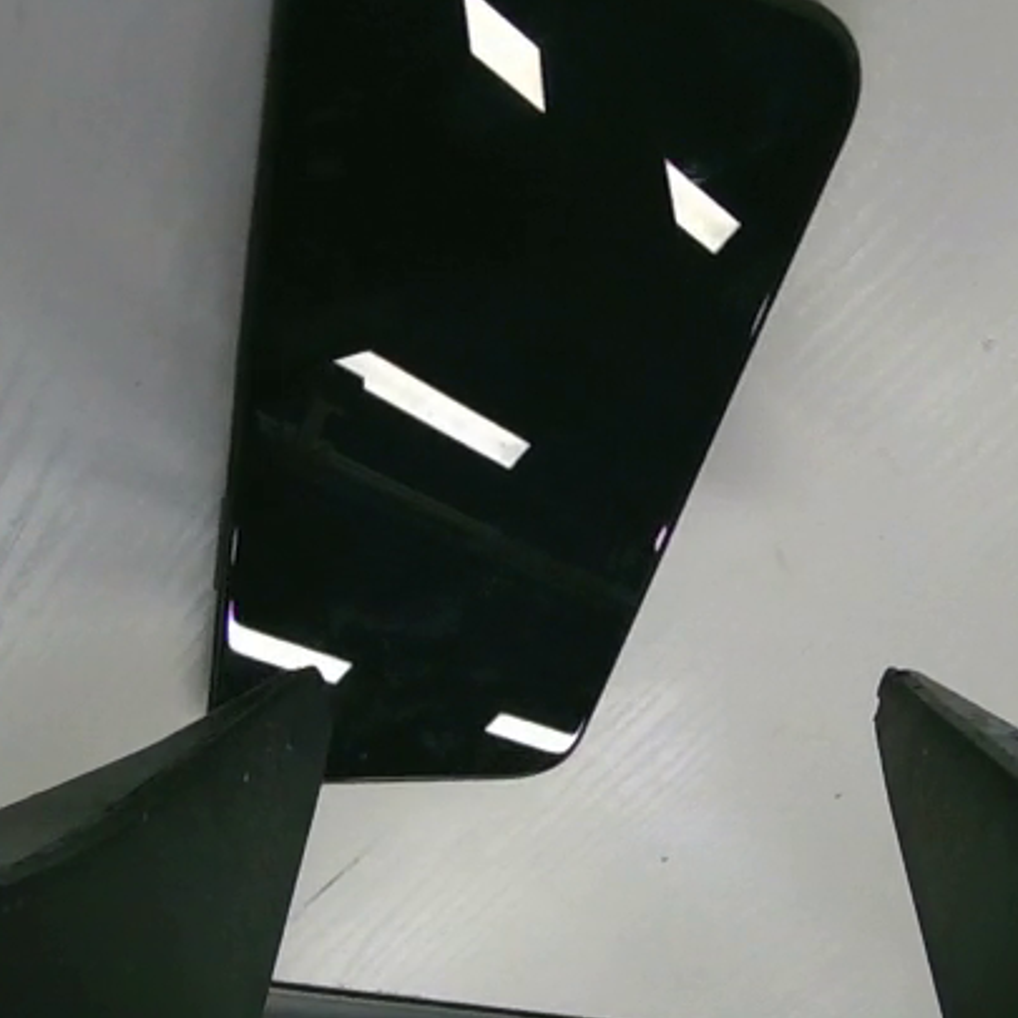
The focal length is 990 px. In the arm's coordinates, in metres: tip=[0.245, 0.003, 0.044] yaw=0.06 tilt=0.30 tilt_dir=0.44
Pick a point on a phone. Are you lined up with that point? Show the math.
Phone: at (546, 169)
Going straight down, the gripper lands at: (560, 577)
Offset right in the picture ≈ 0.001 m
Offset up in the picture ≈ 0.068 m
Picture right, in the arm's axes = (cos(yaw), sin(yaw)) = (cos(0.06), sin(0.06)) = (0.998, 0.060)
Picture up, in the arm's axes = (-sin(yaw), cos(yaw)) = (-0.060, 0.998)
Move = offset right × picture right + offset up × picture up = 0.001 × (0.998, 0.060) + 0.068 × (-0.060, 0.998) = (-0.003, 0.068) m
New position = tip + move = (0.245, 0.003) + (-0.003, 0.068) = (0.242, 0.071) m
Length of the move = √((-0.003)² + 0.068²) = 0.068 m
Lined up (within 0.02 m)? 0.068 ≥ 0.02, so no
